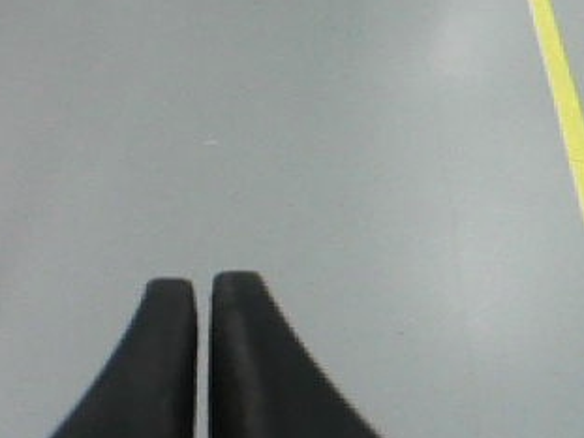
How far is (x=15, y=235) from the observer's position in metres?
1.425

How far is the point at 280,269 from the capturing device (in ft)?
4.936

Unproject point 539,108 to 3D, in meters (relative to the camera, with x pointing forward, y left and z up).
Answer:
(1.999, -0.518, 0.236)

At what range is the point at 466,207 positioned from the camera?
1.720 meters

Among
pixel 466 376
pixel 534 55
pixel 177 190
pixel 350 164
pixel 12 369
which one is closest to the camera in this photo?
pixel 12 369

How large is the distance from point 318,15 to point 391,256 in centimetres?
71.8

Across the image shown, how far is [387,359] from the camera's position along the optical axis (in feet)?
4.702

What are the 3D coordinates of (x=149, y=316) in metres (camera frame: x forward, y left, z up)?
(0.102, 0.016, -0.011)

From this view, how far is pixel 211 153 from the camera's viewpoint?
1.661 meters

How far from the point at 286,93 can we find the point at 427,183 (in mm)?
331

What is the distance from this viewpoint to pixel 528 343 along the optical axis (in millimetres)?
1522

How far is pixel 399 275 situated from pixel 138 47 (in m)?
0.705

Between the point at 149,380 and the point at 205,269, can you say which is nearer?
the point at 149,380

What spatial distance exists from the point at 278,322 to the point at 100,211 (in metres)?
1.435

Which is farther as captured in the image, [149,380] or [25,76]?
[25,76]

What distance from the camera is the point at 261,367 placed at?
0.093m

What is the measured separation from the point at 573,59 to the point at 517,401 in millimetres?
1019

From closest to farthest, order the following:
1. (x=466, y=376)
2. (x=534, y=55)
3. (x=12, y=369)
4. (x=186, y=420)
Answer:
(x=186, y=420), (x=12, y=369), (x=466, y=376), (x=534, y=55)

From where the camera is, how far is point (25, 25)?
1.803m

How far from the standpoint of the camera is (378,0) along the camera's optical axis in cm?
217.5

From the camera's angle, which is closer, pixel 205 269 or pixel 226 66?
pixel 205 269

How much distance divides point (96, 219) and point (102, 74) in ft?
1.272

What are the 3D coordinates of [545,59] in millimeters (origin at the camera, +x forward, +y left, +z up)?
(2145, -573, 365)
